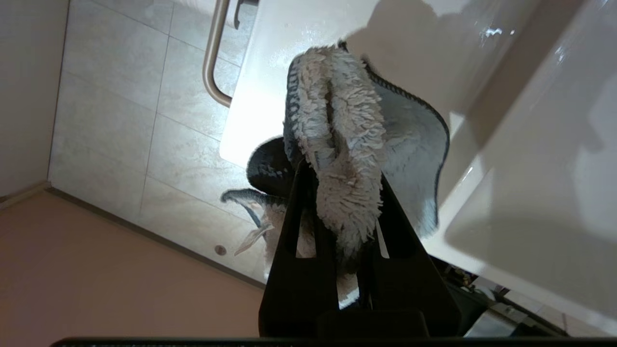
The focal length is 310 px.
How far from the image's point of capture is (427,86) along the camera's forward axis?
29.2 cm

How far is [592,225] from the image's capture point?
0.333 metres

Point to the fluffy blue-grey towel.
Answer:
[347,125]

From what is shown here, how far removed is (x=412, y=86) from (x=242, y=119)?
0.567 ft

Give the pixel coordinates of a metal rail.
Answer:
(212, 58)

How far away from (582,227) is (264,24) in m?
0.389

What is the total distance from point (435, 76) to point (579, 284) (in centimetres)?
23.9

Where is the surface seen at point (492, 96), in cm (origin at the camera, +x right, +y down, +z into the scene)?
(15.4, -6.9, 26.1)

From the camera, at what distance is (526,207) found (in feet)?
1.085

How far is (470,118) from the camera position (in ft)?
0.927

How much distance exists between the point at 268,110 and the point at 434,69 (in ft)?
0.537

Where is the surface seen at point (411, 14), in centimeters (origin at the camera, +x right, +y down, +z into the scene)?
(8.9, -14.4, 27.2)

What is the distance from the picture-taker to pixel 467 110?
0.290 metres

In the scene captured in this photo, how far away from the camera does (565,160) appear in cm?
31.8

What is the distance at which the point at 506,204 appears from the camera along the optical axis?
0.329m

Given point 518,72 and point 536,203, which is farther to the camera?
point 536,203

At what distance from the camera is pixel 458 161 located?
0.270 metres
